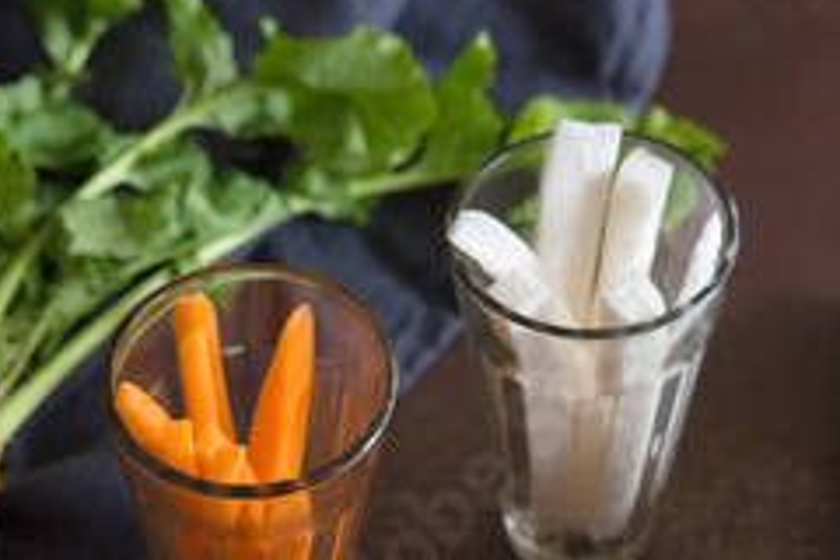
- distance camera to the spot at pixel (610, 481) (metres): 0.91
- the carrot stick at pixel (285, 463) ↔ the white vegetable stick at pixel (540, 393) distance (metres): 0.07
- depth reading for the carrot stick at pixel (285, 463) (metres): 0.88
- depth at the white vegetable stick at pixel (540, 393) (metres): 0.89
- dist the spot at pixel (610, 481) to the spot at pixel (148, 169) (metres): 0.19
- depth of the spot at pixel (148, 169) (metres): 0.99
